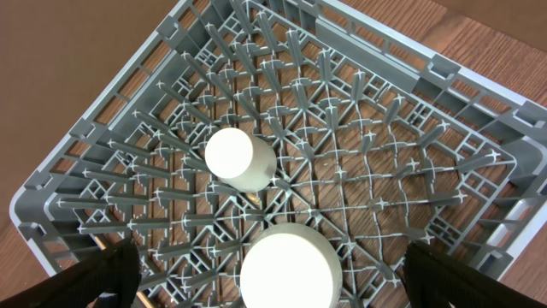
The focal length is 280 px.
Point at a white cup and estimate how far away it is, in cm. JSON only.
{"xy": [240, 155], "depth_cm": 30.4}
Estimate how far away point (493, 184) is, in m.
0.33
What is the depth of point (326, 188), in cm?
38.7
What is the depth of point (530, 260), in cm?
31.6
